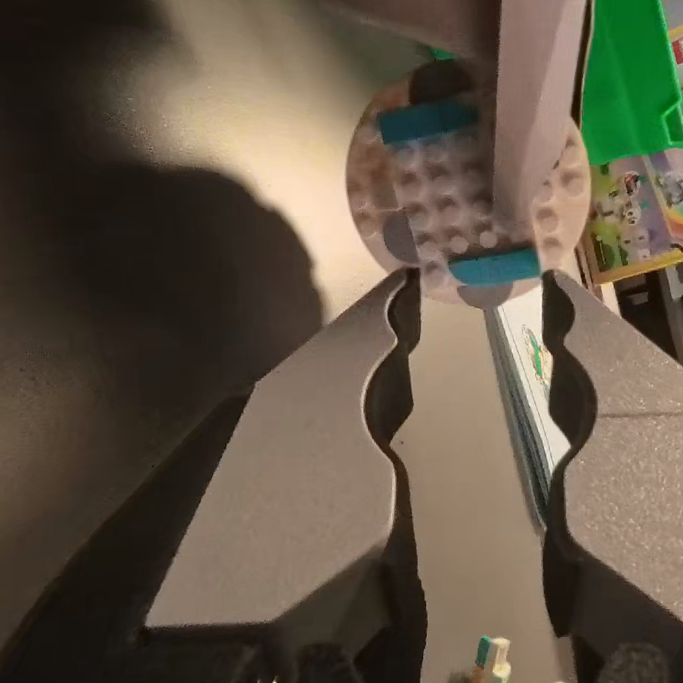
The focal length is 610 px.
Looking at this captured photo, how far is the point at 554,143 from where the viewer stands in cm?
13.0

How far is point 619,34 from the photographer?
0.240m

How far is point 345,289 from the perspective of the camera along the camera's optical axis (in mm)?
177

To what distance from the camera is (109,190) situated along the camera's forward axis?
0.122 m

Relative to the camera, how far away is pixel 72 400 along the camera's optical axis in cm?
10.8

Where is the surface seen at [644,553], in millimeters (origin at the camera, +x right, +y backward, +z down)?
(35, -64, 25)

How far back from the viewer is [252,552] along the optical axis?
7.6cm

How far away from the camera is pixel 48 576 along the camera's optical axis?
99mm

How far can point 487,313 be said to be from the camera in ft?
0.867

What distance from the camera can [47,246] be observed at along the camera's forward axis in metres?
0.110
